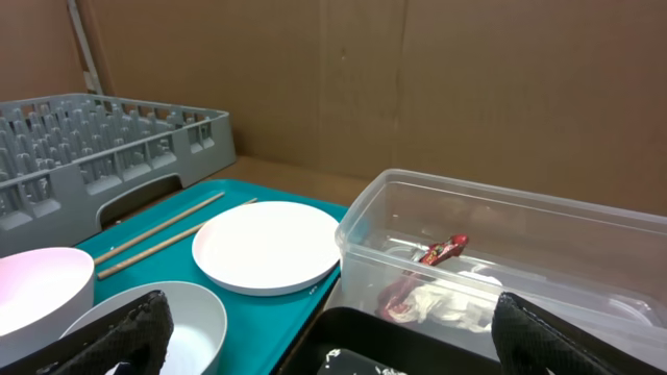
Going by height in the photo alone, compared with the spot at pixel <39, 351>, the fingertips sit higher.
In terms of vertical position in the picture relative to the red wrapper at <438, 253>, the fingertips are further down.
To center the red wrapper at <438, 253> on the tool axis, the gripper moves 11.1 cm to the right and 14.0 cm down.
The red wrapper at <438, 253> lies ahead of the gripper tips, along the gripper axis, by 22.1 cm.
